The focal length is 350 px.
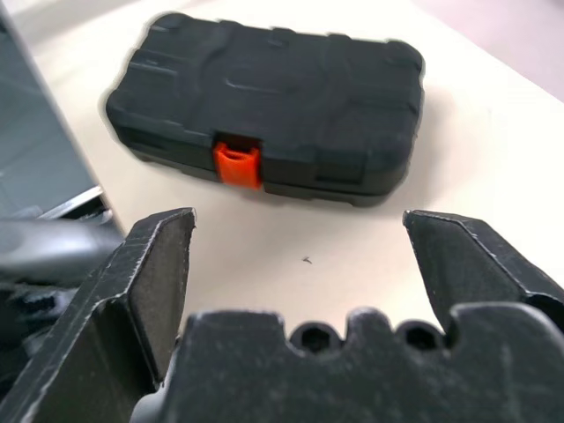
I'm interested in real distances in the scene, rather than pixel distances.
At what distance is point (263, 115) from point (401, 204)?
0.118 metres

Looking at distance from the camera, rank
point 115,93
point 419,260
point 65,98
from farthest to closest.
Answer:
point 65,98 → point 115,93 → point 419,260

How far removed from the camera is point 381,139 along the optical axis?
0.234 m

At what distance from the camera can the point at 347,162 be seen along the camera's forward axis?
22.9cm

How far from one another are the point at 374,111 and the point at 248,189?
4.24 inches

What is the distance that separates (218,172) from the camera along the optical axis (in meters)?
0.259

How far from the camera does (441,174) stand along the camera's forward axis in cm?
26.2

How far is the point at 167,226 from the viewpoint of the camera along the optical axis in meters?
0.079

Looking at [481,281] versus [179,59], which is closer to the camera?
[481,281]

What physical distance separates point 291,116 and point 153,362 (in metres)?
0.203

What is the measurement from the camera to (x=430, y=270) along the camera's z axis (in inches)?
3.54

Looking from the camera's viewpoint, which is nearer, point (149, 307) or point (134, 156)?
point (149, 307)

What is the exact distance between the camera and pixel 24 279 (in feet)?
1.353

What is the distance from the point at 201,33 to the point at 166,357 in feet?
0.938

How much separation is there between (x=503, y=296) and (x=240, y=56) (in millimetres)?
263

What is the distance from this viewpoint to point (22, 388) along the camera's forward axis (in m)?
0.050

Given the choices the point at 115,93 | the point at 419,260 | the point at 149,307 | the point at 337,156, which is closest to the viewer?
the point at 149,307

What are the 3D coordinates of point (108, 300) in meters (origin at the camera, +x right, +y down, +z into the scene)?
(-0.028, 0.015, 0.058)

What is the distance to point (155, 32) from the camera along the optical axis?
29.7 centimetres

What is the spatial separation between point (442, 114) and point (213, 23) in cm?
20.7

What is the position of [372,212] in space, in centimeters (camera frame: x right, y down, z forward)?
(6.9, 0.3, 25.3)

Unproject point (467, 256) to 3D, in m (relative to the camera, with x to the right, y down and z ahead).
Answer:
(0.040, 0.010, 0.073)

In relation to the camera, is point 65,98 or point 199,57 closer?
point 199,57
